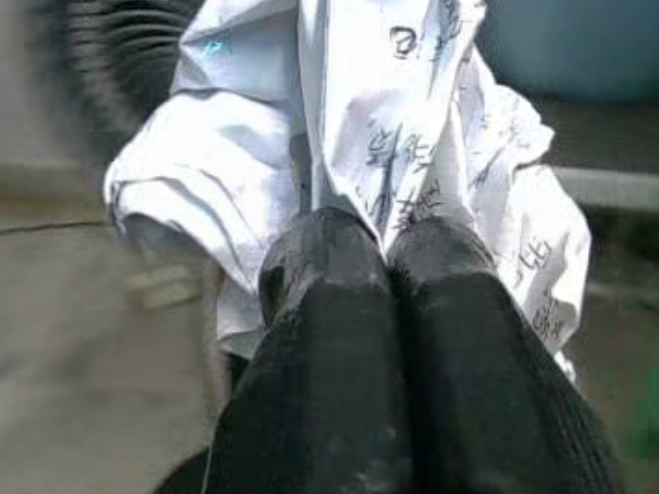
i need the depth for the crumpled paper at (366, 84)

Approximately 10.4 cm.

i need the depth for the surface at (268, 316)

Approximately 9.0 cm.

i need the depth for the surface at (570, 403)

Approximately 6.4 cm.

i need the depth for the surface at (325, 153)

Approximately 10.1 cm.

